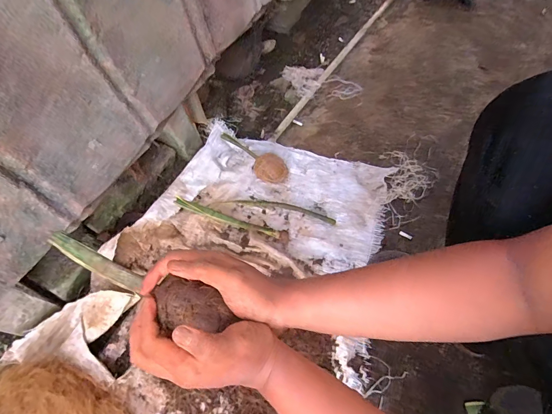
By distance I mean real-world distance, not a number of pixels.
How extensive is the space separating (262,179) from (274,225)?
0.13 m

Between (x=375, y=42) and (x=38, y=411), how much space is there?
1.28 metres

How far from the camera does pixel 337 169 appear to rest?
0.86m

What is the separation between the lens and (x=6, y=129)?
0.41 m

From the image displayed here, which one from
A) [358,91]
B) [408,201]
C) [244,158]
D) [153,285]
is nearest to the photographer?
[153,285]

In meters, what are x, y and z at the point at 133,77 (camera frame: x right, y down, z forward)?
(-0.241, -0.219, 0.544)

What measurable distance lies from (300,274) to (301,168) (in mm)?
297

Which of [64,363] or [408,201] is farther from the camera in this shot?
[408,201]

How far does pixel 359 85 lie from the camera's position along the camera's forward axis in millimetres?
1009

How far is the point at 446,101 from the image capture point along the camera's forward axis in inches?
37.29

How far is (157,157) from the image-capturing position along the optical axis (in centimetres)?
83.1

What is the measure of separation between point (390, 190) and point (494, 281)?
520 mm

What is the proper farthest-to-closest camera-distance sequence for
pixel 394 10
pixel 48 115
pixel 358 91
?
pixel 394 10 > pixel 358 91 > pixel 48 115

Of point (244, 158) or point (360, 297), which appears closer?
point (360, 297)

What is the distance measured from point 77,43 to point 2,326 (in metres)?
0.50

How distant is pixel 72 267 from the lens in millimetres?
695

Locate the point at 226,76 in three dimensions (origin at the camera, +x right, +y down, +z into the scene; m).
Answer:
(-0.162, -0.426, 1.050)

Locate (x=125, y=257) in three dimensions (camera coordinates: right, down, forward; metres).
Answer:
(-0.338, 0.113, 0.724)

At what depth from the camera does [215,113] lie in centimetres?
92.2

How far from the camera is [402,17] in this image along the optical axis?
1.16m

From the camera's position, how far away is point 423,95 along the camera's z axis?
968mm

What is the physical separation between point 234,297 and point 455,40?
119.6 cm

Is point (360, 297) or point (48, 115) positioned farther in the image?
point (48, 115)
